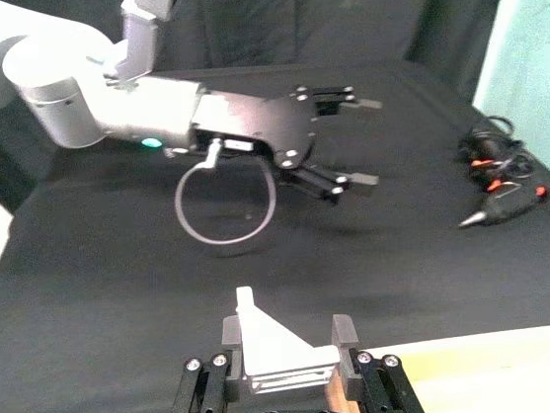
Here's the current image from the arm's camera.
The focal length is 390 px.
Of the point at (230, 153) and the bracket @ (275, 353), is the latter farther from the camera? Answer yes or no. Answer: No
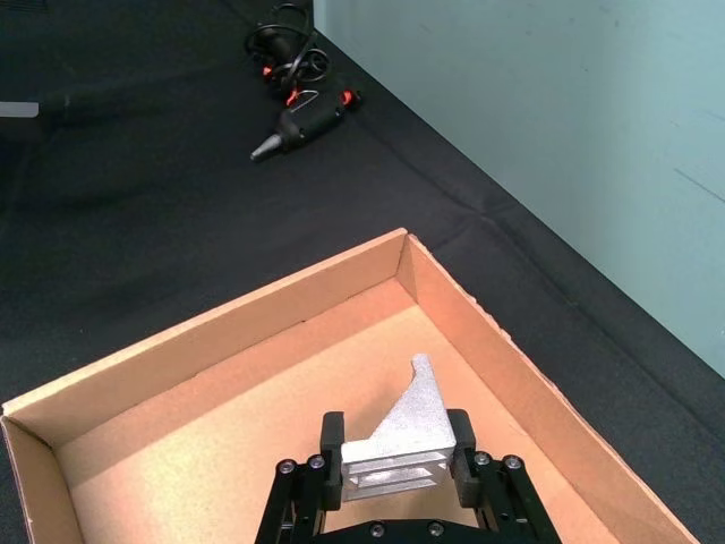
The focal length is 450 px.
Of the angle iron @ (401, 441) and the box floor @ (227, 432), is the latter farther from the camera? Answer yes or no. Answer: Yes
